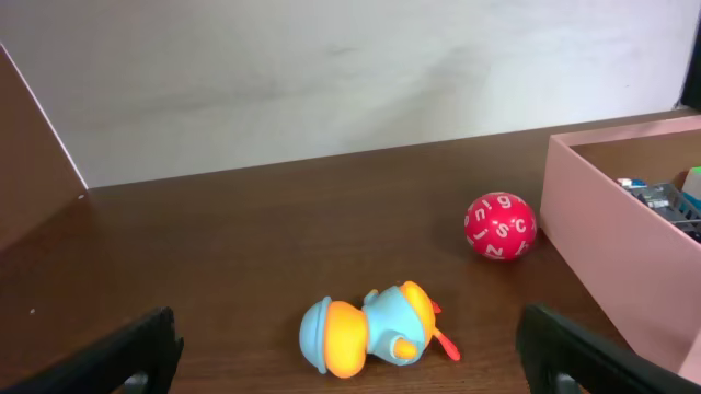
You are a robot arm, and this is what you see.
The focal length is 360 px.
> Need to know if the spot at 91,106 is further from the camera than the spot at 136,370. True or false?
True
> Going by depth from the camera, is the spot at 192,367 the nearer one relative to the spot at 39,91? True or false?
True
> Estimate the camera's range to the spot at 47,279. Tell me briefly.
In camera coordinates, the spot at 47,279 has a depth of 43.7 centimetres.
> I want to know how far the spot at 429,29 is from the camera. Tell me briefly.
The camera sees the spot at 429,29 at a depth of 53.3 centimetres.
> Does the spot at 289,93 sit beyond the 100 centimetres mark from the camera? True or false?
False
